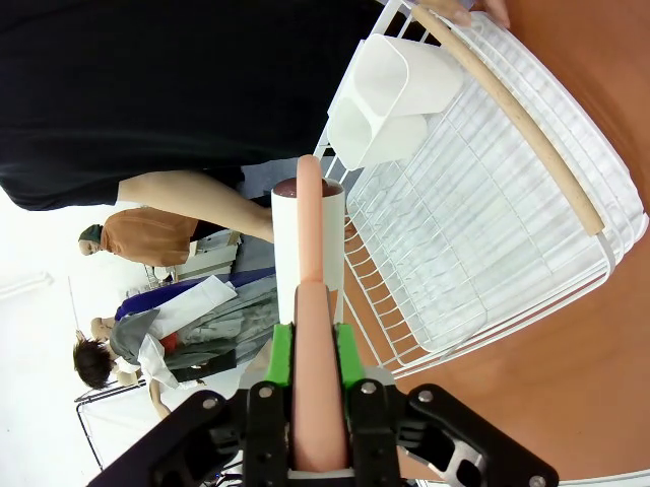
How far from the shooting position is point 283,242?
0.19 metres

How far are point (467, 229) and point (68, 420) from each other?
14.839 ft

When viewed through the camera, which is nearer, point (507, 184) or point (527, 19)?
point (527, 19)

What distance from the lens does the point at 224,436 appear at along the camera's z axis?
98 millimetres

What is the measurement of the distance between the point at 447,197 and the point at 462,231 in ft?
0.18

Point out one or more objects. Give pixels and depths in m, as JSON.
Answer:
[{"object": "roller", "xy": [305, 244], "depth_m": 0.169}, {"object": "rack", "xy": [488, 203], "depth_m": 0.434}]

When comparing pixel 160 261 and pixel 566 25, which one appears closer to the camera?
pixel 566 25

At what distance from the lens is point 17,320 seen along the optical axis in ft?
11.07

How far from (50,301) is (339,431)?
16.623ft

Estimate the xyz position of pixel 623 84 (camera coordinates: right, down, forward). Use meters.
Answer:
(0.282, -0.157, 0.239)

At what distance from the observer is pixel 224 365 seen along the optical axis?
269.3 cm

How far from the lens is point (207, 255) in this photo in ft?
15.56

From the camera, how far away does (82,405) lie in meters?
2.38

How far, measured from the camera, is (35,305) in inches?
141.18

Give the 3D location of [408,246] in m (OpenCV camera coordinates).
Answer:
(0.138, -0.008, 0.602)

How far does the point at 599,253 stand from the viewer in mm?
309

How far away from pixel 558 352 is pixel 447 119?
1.084ft

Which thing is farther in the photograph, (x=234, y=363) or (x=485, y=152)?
(x=234, y=363)
